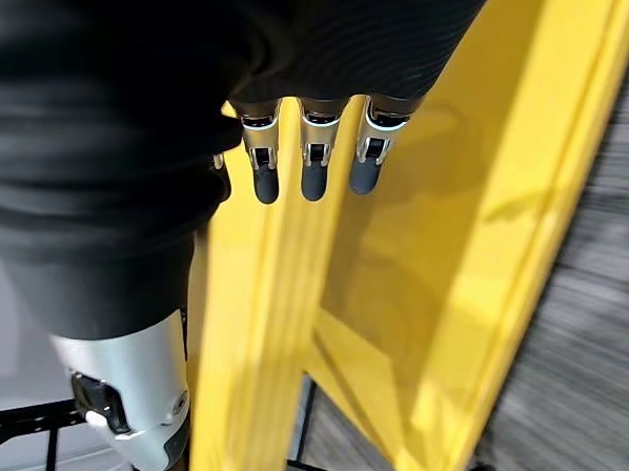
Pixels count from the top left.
Between point (412,188) and point (63,332), the one that comes first in depth is point (63,332).
The depth of point (409,330) is 53.1 cm.
Point (302,31) lies at roughly 6.2 cm from the camera.
In the real scene, point (409,330) and point (412,188) are separated by 22.4 cm, point to point.
